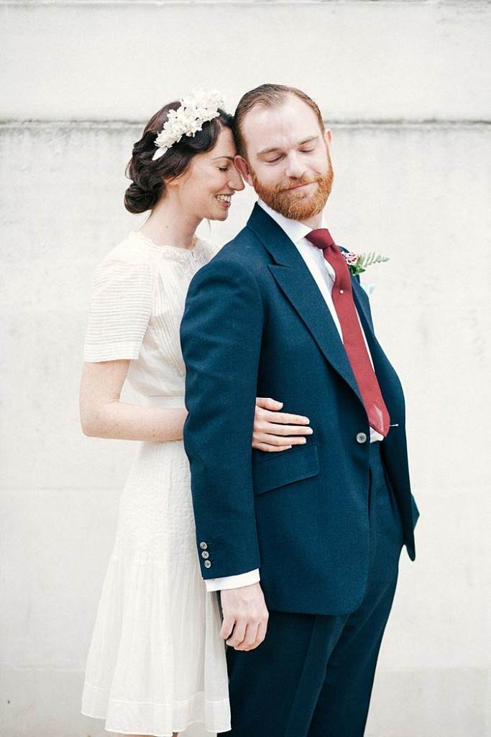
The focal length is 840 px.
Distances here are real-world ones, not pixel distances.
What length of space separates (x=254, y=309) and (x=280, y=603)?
629 millimetres

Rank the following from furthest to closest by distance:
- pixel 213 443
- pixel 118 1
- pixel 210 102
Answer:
1. pixel 118 1
2. pixel 210 102
3. pixel 213 443

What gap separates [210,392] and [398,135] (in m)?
1.93

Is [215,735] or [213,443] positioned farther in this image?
[215,735]

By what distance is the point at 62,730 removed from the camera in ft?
10.9

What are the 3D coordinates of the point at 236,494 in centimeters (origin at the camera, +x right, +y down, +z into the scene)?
(-2, 26, 171)

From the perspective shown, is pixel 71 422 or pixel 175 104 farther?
pixel 71 422

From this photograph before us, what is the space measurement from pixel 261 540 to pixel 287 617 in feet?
0.59

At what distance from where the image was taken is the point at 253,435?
5.82 ft

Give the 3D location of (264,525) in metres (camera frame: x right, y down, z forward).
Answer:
(0.04, 0.34, 1.80)

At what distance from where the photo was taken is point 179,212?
213 cm

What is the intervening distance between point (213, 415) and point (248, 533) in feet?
0.83

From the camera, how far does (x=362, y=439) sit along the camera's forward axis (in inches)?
72.3

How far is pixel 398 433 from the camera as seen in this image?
2.02 meters

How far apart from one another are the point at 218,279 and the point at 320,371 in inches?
11.6

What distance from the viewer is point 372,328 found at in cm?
212

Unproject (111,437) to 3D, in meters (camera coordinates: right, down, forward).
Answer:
(-0.32, 0.17, 2.03)

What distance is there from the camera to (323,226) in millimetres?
2051

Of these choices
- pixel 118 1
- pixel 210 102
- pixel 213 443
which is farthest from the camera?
pixel 118 1

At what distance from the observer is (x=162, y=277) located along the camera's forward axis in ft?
6.63

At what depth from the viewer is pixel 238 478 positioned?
5.62ft

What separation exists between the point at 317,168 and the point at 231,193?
0.28m
